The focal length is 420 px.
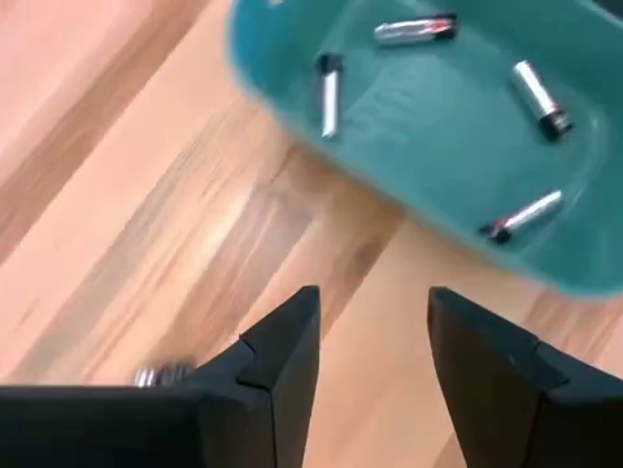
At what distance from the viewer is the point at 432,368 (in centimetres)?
23.1

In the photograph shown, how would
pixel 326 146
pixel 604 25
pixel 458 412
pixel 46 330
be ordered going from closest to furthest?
1. pixel 458 412
2. pixel 326 146
3. pixel 604 25
4. pixel 46 330

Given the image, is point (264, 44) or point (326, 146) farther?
point (264, 44)

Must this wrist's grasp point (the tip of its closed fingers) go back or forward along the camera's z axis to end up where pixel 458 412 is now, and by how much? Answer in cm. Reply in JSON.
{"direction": "back", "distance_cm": 2.4}

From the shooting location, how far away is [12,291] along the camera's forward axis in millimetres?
248

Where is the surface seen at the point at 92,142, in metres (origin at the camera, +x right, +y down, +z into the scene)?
(-0.130, -0.054, 0.257)

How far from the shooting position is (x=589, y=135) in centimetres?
23.8

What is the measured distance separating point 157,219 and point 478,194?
187 millimetres

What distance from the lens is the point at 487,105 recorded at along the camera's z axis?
24.5 centimetres

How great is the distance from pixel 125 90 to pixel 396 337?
0.22m

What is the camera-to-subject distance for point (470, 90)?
0.809ft

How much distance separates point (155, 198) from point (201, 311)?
72 mm

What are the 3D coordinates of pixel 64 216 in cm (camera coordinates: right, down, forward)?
(-14.4, -1.0, 25.2)

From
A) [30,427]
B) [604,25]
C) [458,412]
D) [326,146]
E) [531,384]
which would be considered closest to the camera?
[30,427]

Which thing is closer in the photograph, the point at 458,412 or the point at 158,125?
the point at 458,412

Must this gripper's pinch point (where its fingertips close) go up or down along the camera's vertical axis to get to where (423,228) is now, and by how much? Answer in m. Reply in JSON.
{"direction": "up", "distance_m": 0.024}

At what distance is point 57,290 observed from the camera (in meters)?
0.25

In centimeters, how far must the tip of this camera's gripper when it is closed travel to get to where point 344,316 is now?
13.1

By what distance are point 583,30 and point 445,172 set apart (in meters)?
0.10

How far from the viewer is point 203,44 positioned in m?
0.26

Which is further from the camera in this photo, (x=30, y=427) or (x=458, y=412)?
(x=458, y=412)

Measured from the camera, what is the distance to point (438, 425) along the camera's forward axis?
0.743ft

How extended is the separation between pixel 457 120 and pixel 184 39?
17.3cm

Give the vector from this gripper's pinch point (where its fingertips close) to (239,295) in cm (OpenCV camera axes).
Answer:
(-5.7, 1.5, 13.3)

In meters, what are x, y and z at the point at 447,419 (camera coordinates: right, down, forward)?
(0.075, 0.103, 0.227)

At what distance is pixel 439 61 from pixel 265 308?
179 mm

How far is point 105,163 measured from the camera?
10.05 inches
